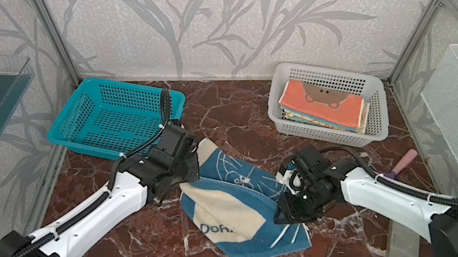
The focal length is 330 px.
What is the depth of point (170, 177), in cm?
62.5
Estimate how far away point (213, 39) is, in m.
1.158
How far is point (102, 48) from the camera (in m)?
1.180
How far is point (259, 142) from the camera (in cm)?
107.2
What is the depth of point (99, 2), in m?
1.041
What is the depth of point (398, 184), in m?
0.552
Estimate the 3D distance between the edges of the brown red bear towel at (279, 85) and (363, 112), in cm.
27.9
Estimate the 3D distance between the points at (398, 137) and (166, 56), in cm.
84.1
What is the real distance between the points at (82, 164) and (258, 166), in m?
0.542
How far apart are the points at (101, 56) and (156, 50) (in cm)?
20.4
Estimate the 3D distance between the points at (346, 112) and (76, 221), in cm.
86.9
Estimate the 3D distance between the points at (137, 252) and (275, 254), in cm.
35.3
